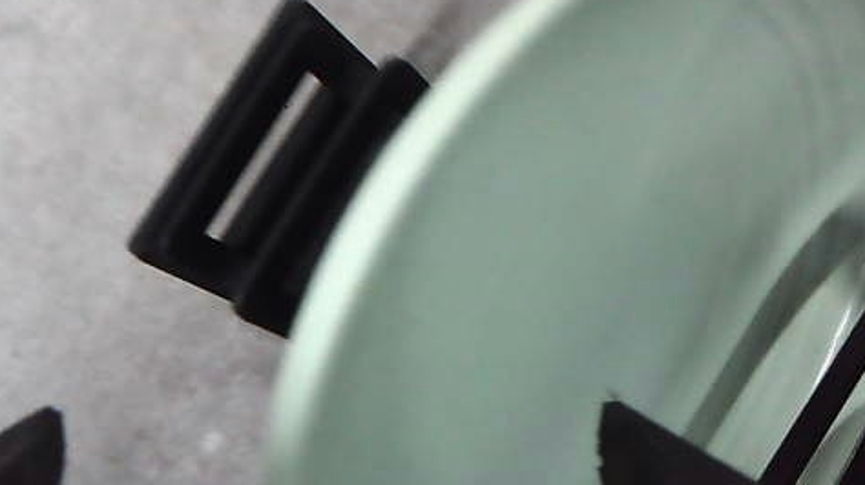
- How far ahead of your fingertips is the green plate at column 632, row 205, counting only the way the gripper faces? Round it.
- ~5 cm
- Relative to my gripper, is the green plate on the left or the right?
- right
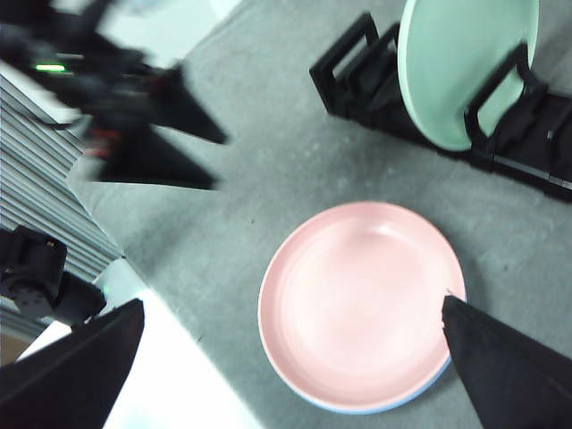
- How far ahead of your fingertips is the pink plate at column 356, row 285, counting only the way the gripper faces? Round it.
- ~26 cm
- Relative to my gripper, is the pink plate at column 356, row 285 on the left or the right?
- right
